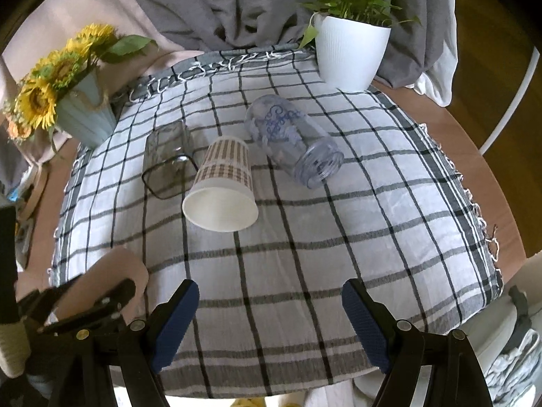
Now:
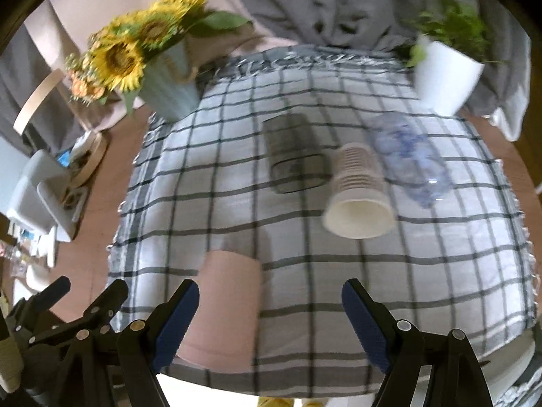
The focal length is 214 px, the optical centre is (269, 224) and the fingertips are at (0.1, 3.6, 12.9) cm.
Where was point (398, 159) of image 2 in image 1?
[267, 142]
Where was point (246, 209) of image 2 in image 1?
[138, 219]
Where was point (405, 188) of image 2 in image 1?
[286, 170]
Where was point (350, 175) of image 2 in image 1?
[203, 169]
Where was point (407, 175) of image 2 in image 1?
[279, 156]
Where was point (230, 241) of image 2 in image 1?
[126, 250]
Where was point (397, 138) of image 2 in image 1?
[265, 121]
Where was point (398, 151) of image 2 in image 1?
[265, 134]
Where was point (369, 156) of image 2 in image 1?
[231, 146]
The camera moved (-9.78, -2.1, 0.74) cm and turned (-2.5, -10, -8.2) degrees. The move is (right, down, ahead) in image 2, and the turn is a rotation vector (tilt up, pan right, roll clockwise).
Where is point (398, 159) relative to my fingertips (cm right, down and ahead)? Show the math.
Same point in image 1: (267, 142)
Lens distortion: too large to triangulate
Estimated depth: about 20.4 cm
Right of the camera: about 14.8 cm
Down from the camera: about -7.4 cm
Offset = (right, down, depth) - fingertips = (14.8, -7.4, 20.4) - (0.1, 3.6, 12.9) = (14.7, -11.0, 7.5) cm
Between the fingers? no
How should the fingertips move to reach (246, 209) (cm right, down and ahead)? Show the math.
Same point in image 1: (138, 219)
Lens distortion: too large to triangulate
Estimated depth: about 26.4 cm
Right of the camera = (x - centre x) * depth / focal length = (246 - 269) * 26.4 / 214 = -2.8 cm
Down from the camera = (y - centre y) * depth / focal length = (209 - 224) * 26.4 / 214 = -1.9 cm
Offset = (right, down, depth) - fingertips = (-2.8, -1.9, 26.4) - (0.1, 3.6, 12.9) = (-2.9, -5.5, 13.5) cm
Between the fingers? no
